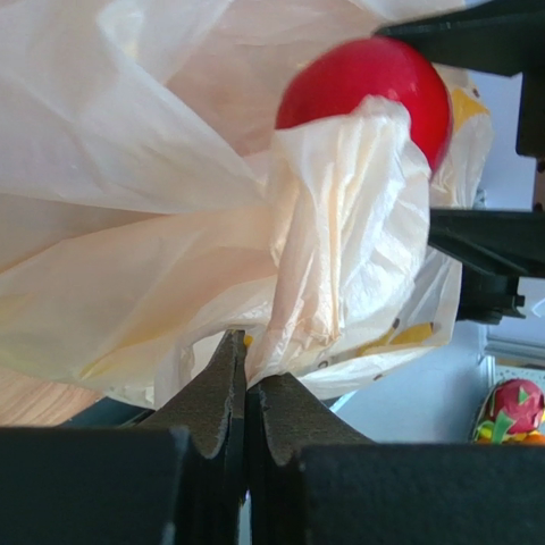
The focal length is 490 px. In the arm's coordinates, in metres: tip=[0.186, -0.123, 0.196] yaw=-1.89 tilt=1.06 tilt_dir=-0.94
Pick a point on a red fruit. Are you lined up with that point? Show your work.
Red fruit: pixel (371, 67)
Where the gripper would land if lowered vertically: (7, 286)
Offset right in the image ~ 0.063 m
Offset up in the image ~ 0.094 m
Image right, in the arm's axes = (cos(yaw), sin(yaw)) = (cos(-1.89), sin(-1.89)) = (-0.314, -0.949)
Image up, in the arm's axes = (-sin(yaw), cos(yaw)) = (0.949, -0.314)
Move = offset right * image right + offset up * image up = 0.063 * (-0.314, -0.949) + 0.094 * (0.949, -0.314) = (0.069, -0.089) m
Target = tip + move = (0.186, -0.123) + (0.069, -0.089) = (0.255, -0.212) m
Distance to move = sqrt(0.069**2 + (-0.089)**2) = 0.113 m
Lined up (within 0.02 m)? 0.113 >= 0.02, so no
